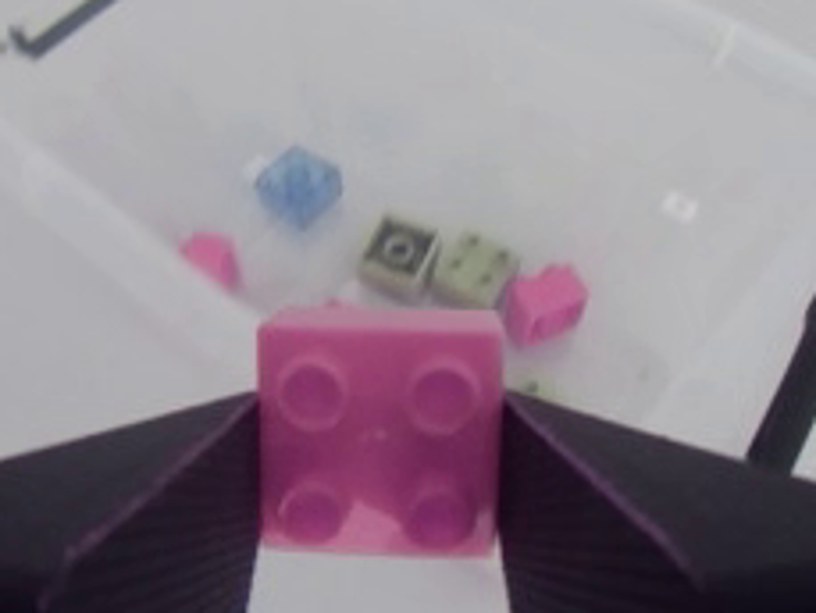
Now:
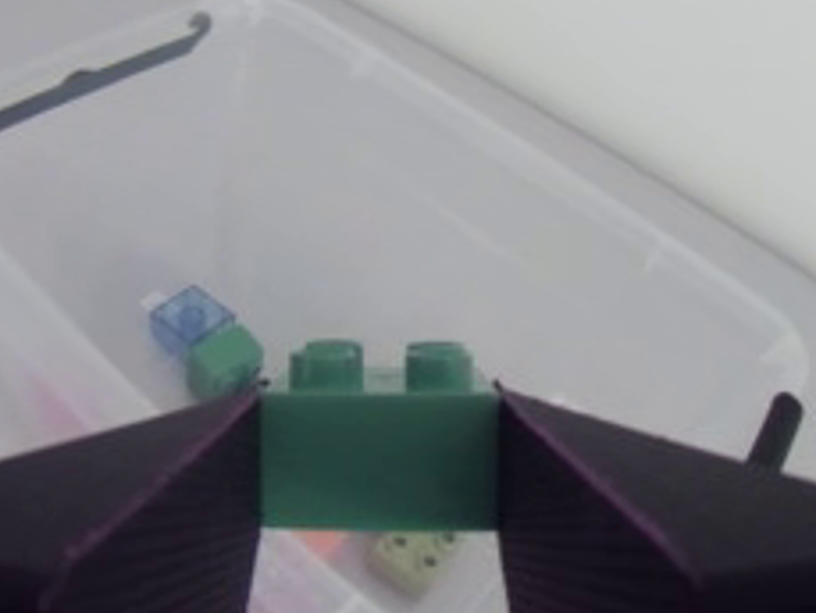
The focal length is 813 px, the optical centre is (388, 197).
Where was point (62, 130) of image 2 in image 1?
[116, 31]
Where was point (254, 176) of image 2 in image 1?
[324, 29]
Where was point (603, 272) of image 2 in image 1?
[678, 70]
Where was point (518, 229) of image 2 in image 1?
[585, 38]
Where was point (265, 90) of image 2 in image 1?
out of view
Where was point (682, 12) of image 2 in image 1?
out of view
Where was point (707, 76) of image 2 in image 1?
out of view
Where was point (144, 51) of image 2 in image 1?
out of view
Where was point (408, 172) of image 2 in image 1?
out of view
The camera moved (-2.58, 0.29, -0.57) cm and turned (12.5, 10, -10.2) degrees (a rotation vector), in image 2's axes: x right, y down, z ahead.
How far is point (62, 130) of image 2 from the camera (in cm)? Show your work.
In image 1: (116, 31)
Lens distortion: too large to triangulate
Depth by eye ~ 30.2 cm
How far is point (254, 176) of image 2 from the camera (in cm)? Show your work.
In image 1: (324, 29)
Lens distortion: small
Corrected for the turn = (324, 29) rotated by (-12.5, -10, 10.2) degrees = (197, 185)
Shift in x = 197 - 254 = -57 px
Pixels from centre = 197 - 388 = -191 px
Depth = (focal length * move right - pixels from centre * move ahead) / shift = (813 * (-2.58) - (-191) * (-0.57)) / (-57) = (-2097.54 - 108.87) / (-57) = -2206.41 / (-57) = 38.7 cm
